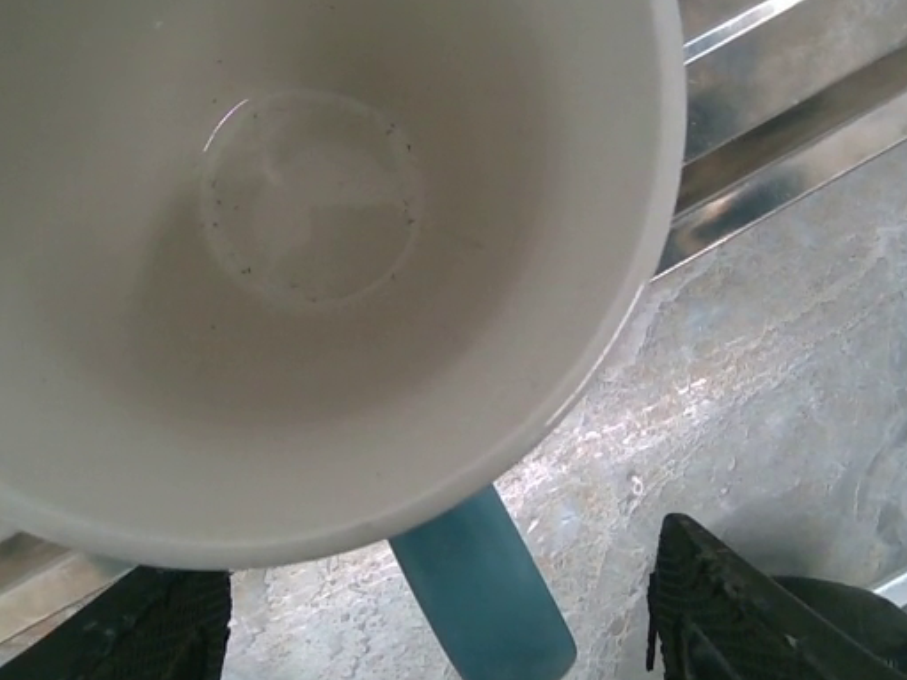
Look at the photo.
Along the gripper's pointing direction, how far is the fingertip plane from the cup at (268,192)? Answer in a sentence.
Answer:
To be level with the cup at (268,192), the gripper must still advance 7.7 centimetres.
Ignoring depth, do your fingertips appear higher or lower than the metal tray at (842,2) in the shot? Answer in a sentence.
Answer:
The fingertips are lower in the shot.
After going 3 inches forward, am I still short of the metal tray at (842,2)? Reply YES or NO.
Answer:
YES
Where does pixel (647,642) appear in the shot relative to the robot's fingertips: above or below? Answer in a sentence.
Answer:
Pixel (647,642) appears below the robot's fingertips in the shot.
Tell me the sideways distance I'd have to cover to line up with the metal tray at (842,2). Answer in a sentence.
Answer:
Lining my fingers up with the metal tray at (842,2) takes a sideways move of 9.9 centimetres right.
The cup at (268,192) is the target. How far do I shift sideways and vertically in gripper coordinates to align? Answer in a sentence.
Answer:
It's 3.7 centimetres left and 2.7 centimetres up in the gripper's frame.
